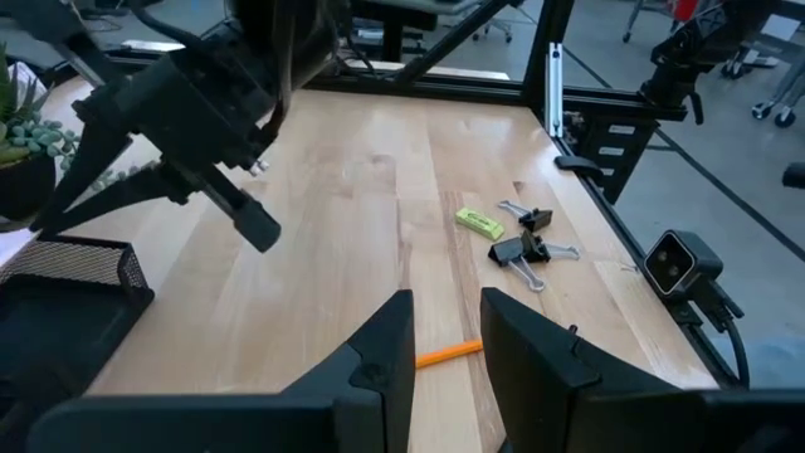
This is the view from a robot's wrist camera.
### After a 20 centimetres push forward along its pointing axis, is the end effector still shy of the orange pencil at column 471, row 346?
No

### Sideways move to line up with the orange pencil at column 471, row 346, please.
Seen from the wrist camera, the orange pencil at column 471, row 346 is offset from the fingertips by 3.7 centimetres to the right.

